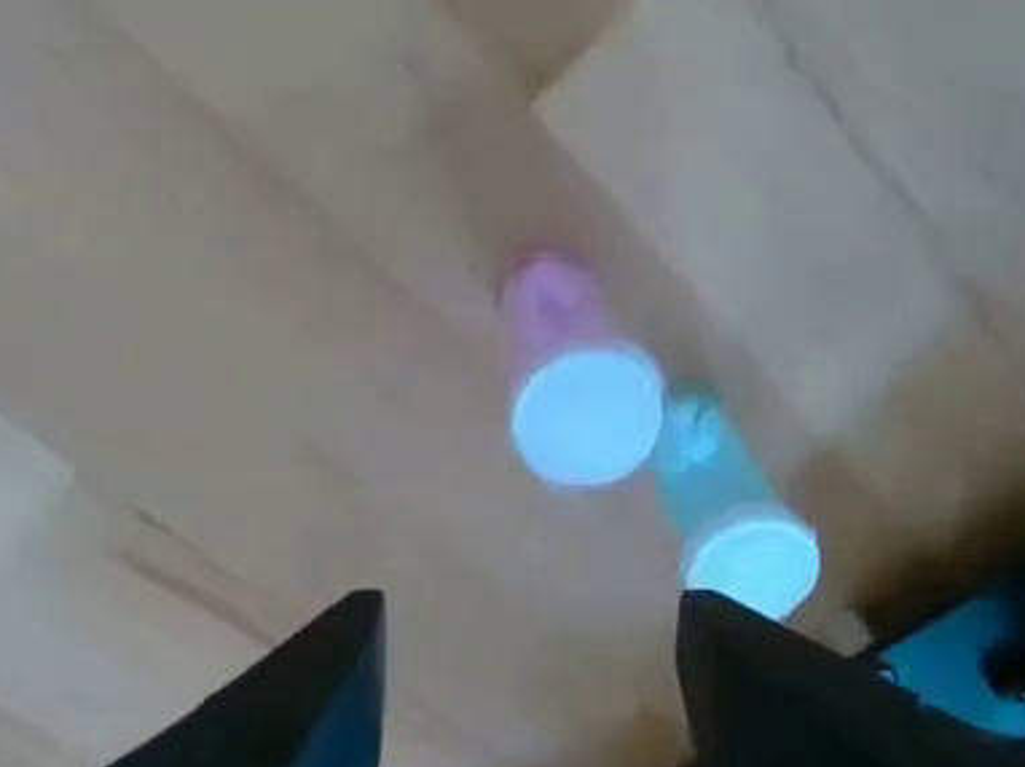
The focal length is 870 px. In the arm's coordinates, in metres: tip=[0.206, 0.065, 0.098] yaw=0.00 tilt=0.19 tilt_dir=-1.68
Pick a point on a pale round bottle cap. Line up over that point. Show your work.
Pale round bottle cap: pixel (588, 400)
Going straight down, the gripper lands at: (527, 419)
Error right in the picture ≈ 0.011 m
Error up in the picture ≈ 0.003 m
Picture right, in the arm's axes = (cos(yaw), sin(yaw)) = (cos(0.00), sin(0.00)) = (1.000, 0.000)
Picture up, in the arm's axes = (-sin(yaw), cos(yaw)) = (0.000, 1.000)
Move = error right × picture right + error up × picture up = 0.011 × (1.000, 0.000) + 0.003 × (0.000, 1.000) = (0.011, 0.003) m
New position = tip + move = (0.206, 0.065) + (0.011, 0.003) = (0.217, 0.068) m
Distance to move = √(0.011² + 0.003²) = 0.011 m
Lined up before the move (within 0.02 m)? 0.011 < 0.02, so yes
